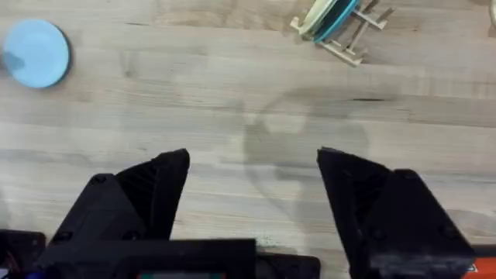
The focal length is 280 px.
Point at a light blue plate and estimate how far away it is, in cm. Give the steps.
Pixel: (35, 55)
Edge pixels: (36, 19), (36, 87)
Size in pixels = 87 - 19 = 68 px
Real size ≈ 11.5 cm
Depth = focal length * real size / size in pixels = 280 * 11.5 / 68 = 47.4 cm
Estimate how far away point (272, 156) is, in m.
0.483
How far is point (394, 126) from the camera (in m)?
0.468
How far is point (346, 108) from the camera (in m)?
0.469
